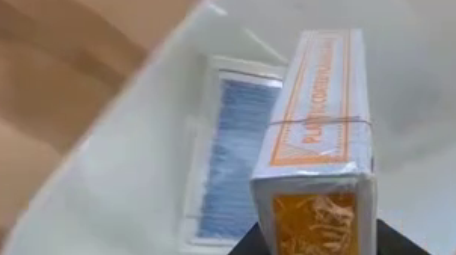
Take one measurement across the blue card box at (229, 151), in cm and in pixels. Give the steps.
Physical span ≈ 9.6 cm
Opposite edges: (211, 253), (246, 61)
Span in pixels = sqrt((246 - 211)^2 + (253 - 61)^2) = 195 px
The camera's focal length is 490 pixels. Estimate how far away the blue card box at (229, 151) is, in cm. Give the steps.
Depth = focal length * physical span / span in pixels = 490 * 9.6 / 195 = 24.1 cm
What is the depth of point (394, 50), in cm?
24.3
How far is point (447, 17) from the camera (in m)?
0.228
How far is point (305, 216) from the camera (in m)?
0.078
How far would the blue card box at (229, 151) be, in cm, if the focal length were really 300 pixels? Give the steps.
Depth = focal length * physical span / span in pixels = 300 * 9.6 / 195 = 14.8 cm
